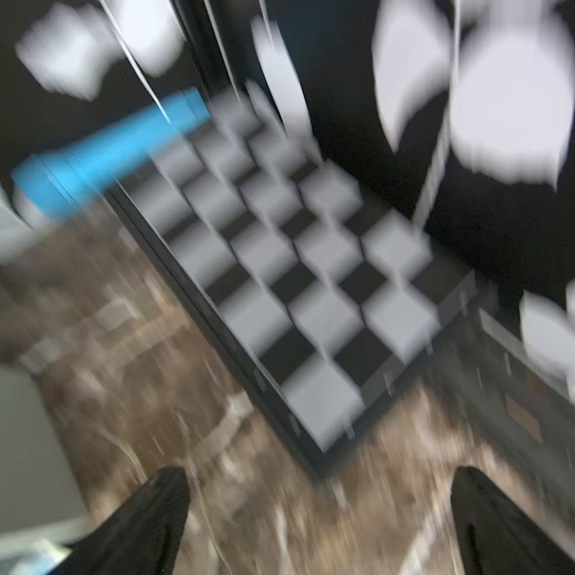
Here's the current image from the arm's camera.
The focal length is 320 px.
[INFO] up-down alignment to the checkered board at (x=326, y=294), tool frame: 2.7cm down
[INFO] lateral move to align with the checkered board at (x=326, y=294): 0.8cm right
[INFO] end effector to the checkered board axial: 17.1cm
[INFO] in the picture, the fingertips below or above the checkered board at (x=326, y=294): below
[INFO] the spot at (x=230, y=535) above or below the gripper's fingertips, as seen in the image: below
